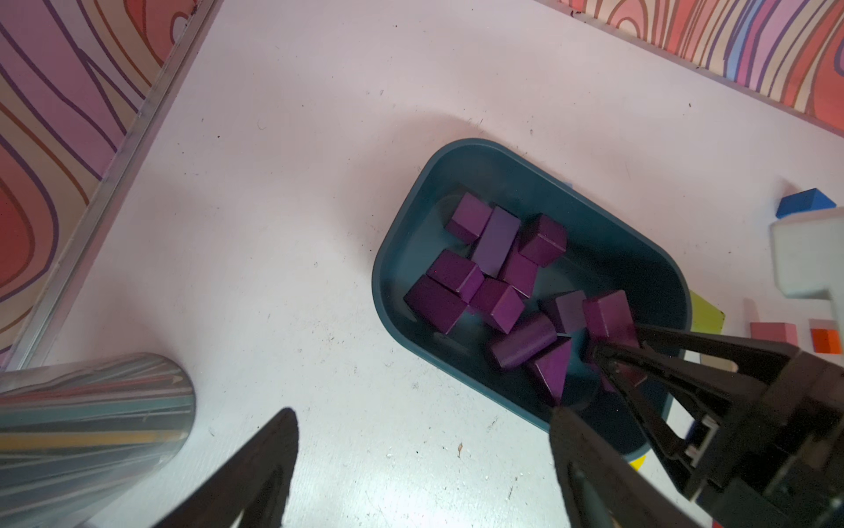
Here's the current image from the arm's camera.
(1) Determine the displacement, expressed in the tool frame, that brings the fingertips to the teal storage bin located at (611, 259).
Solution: 176 mm right, then 38 mm down, then 184 mm forward
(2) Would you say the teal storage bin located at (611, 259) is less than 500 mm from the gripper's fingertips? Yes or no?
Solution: yes
